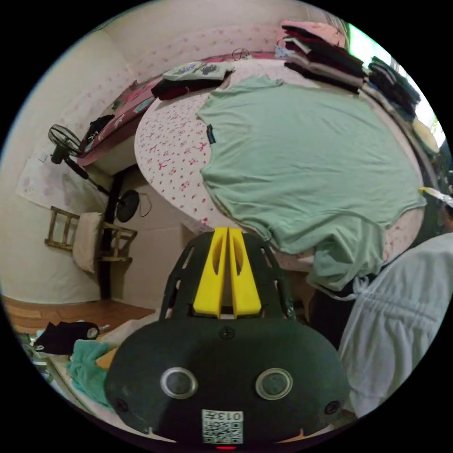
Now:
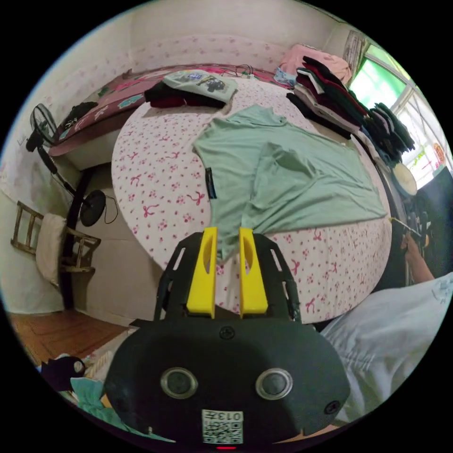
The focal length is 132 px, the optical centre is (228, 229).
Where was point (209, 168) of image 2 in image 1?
[210, 125]
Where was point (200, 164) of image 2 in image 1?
[203, 125]
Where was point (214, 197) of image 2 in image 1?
[214, 141]
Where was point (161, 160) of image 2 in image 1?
[172, 131]
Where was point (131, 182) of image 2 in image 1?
[150, 151]
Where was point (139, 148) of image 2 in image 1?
[155, 129]
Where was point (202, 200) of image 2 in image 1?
[204, 147]
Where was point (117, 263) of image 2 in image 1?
[153, 250]
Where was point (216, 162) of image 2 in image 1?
[217, 120]
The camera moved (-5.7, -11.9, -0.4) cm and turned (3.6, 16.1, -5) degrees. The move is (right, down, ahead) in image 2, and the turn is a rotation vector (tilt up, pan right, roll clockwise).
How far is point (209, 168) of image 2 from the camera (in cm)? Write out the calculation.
In image 1: (210, 125)
Lens distortion: too large to triangulate
Depth ~ 27.2 cm
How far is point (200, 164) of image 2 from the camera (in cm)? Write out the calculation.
In image 1: (203, 125)
Lens distortion: too large to triangulate
Depth ~ 28.1 cm
